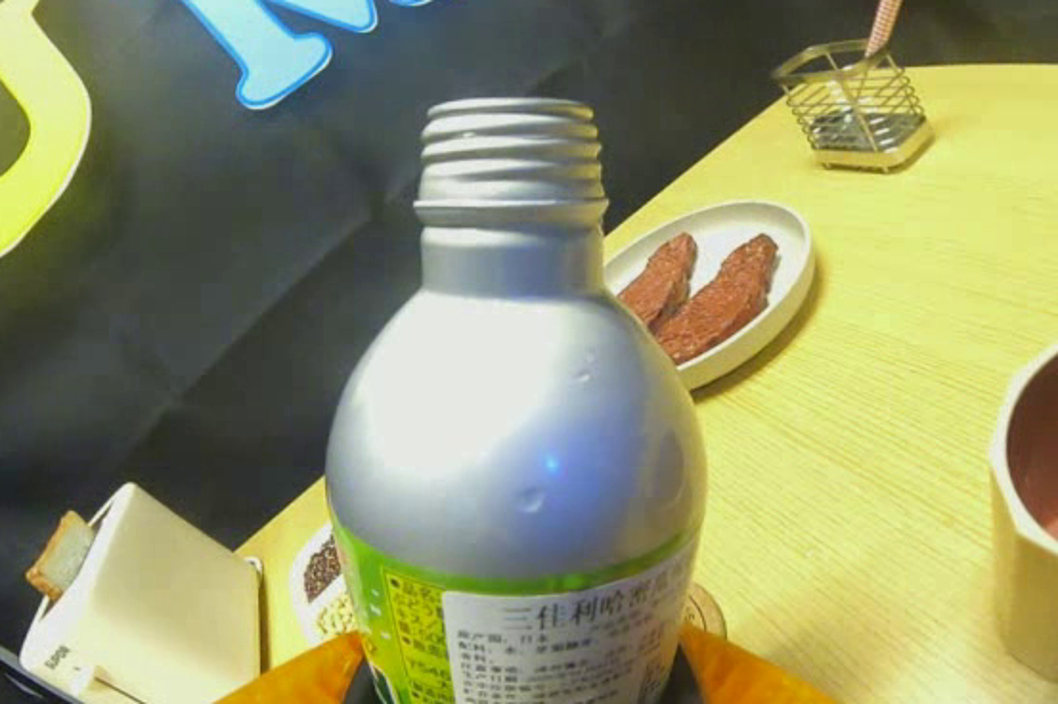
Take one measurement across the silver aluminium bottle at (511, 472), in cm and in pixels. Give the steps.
Physical size ≈ 5.7 cm
Edge pixels: (332, 511), (698, 432)
Size in pixels = √((698 - 332)² + (511 - 432)²) = 374 px
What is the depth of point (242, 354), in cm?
60.1
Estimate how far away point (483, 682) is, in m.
0.09
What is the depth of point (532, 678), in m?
0.09
